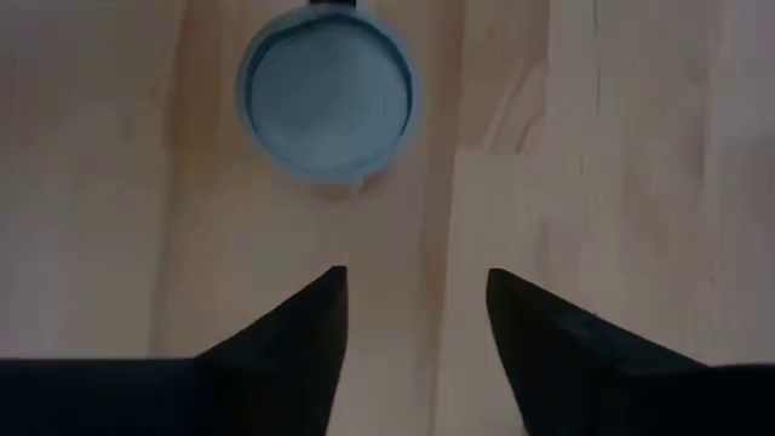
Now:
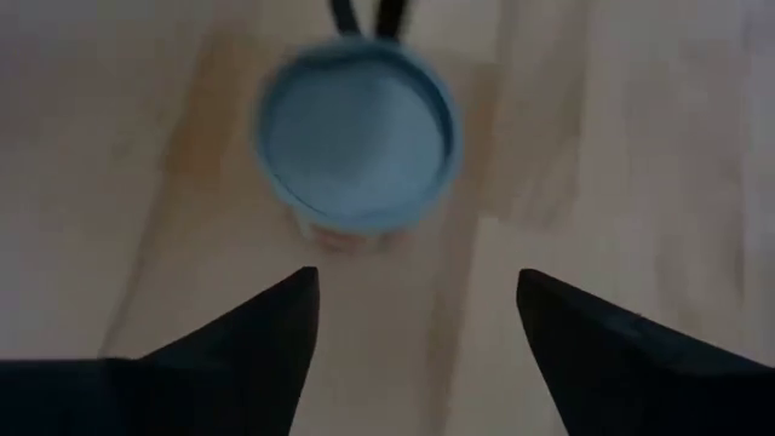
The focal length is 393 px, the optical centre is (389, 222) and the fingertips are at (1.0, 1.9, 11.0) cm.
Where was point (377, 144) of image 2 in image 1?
[346, 101]
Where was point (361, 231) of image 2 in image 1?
[344, 181]
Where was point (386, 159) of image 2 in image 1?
[356, 114]
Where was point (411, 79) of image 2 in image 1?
[367, 35]
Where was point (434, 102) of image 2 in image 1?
[391, 53]
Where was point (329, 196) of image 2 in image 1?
[312, 154]
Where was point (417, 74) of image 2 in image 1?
[372, 30]
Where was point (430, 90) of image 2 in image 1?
[387, 43]
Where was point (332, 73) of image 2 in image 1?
[298, 40]
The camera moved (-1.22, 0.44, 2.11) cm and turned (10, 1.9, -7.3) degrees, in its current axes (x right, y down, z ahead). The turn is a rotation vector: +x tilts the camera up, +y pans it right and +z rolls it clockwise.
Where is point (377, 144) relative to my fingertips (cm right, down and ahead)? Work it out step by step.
Same point in image 1: (346, 101)
Lens distortion: small
With the camera's turn undone = (346, 101) rotated by (-10, -1.9, 7.3) degrees = (346, 167)
Disparity in x = 346 - 377 = -31 px
Pixels from centre = 346 - 389 = -43 px
Depth = (focal length * move right - pixels from centre * move ahead) / disparity = (393 * (-1.22) - (-43) * 2.11) / (-31) = (-479.46 - (-90.73)) / (-31) = -388.73 / (-31) = 12.5 cm
Right of the camera = (x - centre x) * depth / focal length = (377 - 389) * 12.5 / 393 = -0.4 cm
Down from the camera = (y - centre y) * depth / focal length = (144 - 222) * 12.5 / 393 = -2.5 cm
Offset = (right, down, depth) - fingertips = (-0.4, -2.5, 12.5) - (1.0, 1.9, 11.0) = (-1.4, -4.4, 1.5) cm
Is that point where the fingertips would close? no
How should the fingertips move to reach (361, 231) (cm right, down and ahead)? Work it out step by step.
Same point in image 1: (344, 181)
Lens distortion: small
With the camera's turn undone = (344, 181) rotated by (-10, -1.9, 7.3) degrees = (332, 243)
Disparity in x = 332 - 361 = -29 px
Pixels from centre = 332 - 389 = -57 px
Depth = (focal length * move right - pixels from centre * move ahead) / disparity = (393 * (-1.22) - (-57) * 2.11) / (-29) = (-479.46 - (-120.27)) / (-29) = -359.19 / (-29) = 12.4 cm
Right of the camera = (x - centre x) * depth / focal length = (361 - 389) * 12.4 / 393 = -0.9 cm
Down from the camera = (y - centre y) * depth / focal length = (231 - 222) * 12.4 / 393 = 0.3 cm
Offset = (right, down, depth) - fingertips = (-0.9, 0.3, 12.4) - (1.0, 1.9, 11.0) = (-1.9, -1.6, 1.4) cm
Is that point where the fingertips would close? no
